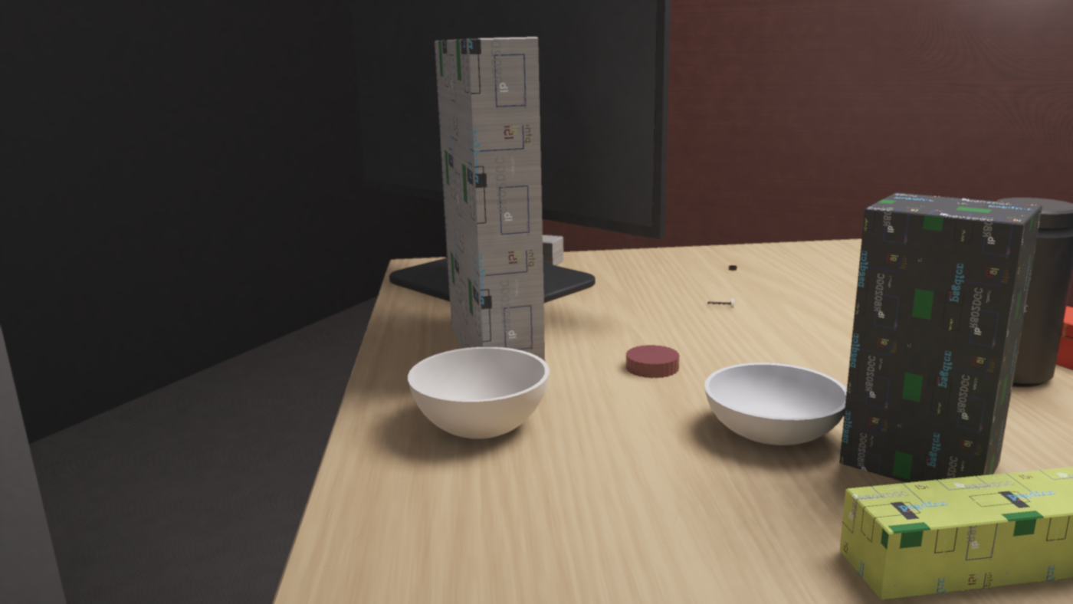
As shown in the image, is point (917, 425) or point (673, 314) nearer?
point (917, 425)

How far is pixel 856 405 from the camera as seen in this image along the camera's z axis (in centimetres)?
53.8

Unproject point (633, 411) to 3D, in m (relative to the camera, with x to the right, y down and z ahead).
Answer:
(0.077, 0.086, 0.643)

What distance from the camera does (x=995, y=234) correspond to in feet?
1.513

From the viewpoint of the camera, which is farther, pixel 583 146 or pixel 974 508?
pixel 583 146

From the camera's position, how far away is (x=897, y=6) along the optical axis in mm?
3560

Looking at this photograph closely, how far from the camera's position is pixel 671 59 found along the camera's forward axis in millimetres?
4095

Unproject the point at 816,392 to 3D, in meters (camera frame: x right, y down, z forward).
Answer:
(0.214, 0.069, 0.621)

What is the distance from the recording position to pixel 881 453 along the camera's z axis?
53.6cm

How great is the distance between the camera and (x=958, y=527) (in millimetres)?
414

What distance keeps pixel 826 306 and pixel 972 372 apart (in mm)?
397

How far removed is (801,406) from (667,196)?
377.1 centimetres

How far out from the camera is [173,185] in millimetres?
3053

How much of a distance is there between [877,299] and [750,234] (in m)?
3.760

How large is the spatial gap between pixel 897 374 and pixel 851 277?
0.496m

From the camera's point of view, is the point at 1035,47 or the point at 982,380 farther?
the point at 1035,47

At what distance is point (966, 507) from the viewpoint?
1.408 ft

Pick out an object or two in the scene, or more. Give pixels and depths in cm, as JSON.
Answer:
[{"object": "monitor", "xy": [579, 110], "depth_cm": 83.1}, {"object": "cap", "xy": [652, 361], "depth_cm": 70.7}]
